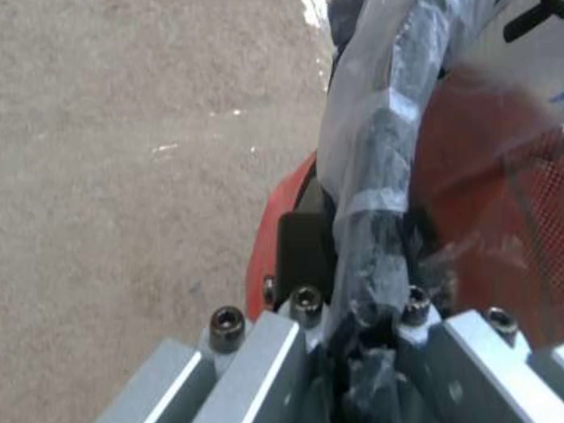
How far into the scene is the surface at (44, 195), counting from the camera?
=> 39.0 centimetres
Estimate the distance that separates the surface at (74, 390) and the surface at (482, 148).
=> 35.7 centimetres
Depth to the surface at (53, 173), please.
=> 39.7 centimetres
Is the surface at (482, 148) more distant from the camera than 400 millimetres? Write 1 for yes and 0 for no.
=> 0
